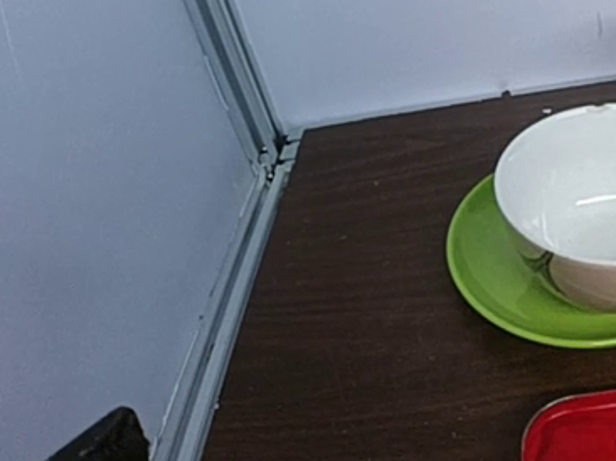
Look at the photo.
<question>Horizontally speaking, does the green saucer at (x=499, y=275) need to move left or right to be in the middle of the image?</question>
<answer>left</answer>
<question>Assess: does a 8 centimeters forward motion of the gripper take the fingertips past the green saucer at (x=499, y=275)? Yes or no?</question>
<answer>No.</answer>
